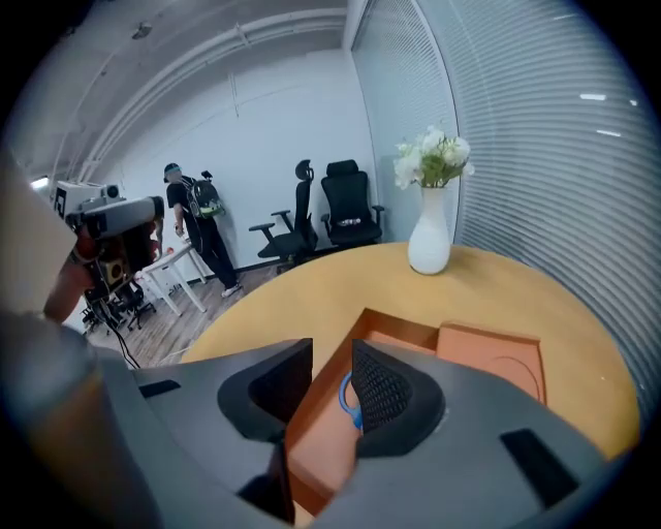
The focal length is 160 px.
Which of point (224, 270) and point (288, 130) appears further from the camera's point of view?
point (224, 270)

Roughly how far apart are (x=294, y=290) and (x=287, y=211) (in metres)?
1.63

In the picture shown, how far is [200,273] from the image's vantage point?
2.12 metres

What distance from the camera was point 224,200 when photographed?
5.675ft

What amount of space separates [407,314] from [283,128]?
2.08 meters

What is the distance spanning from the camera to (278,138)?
1436mm

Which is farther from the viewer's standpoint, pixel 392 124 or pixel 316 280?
pixel 392 124

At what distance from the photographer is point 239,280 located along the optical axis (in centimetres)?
206.0

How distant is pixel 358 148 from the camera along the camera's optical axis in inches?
59.62

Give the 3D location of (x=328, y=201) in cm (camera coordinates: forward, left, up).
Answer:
(173.4, 1.7, 71.8)

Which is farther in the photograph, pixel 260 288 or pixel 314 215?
pixel 314 215

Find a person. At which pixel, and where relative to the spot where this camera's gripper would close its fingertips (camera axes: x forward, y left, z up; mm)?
(191, 222), offset (1266, 1554, 515)

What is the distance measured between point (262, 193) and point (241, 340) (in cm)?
189.5

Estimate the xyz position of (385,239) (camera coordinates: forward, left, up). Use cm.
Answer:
(177.9, -66.0, 29.2)

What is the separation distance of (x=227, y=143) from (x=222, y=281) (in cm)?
173.5

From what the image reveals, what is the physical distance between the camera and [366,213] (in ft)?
5.73

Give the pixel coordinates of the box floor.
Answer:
(319,440)

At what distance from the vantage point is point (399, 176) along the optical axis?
27.2 cm

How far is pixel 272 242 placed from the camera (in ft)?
4.67
